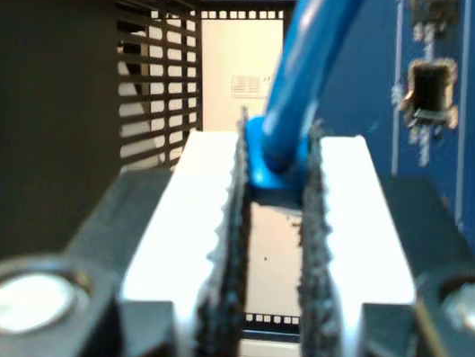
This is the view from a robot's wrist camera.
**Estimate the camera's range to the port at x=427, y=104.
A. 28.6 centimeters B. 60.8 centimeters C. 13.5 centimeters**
C.

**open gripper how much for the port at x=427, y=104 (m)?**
0.011 meters

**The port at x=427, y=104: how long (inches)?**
0.6 inches

